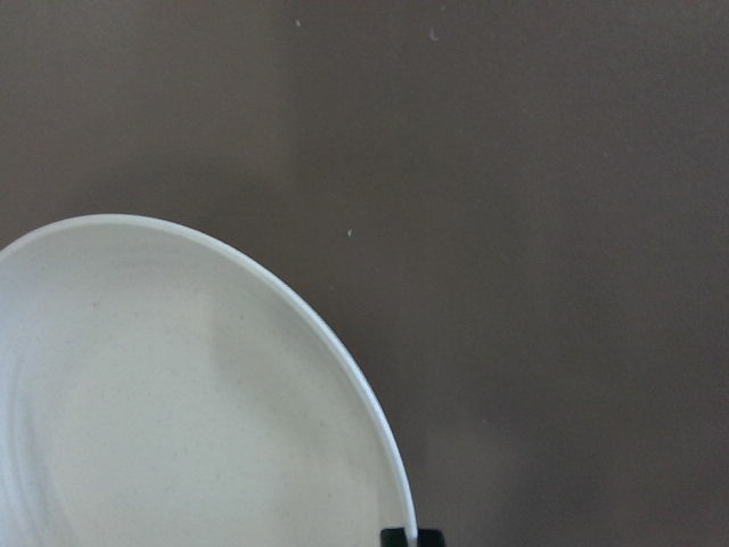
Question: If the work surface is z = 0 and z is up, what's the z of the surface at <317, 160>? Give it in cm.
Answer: 0.0 cm.

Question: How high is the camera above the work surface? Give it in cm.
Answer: 18.2 cm.

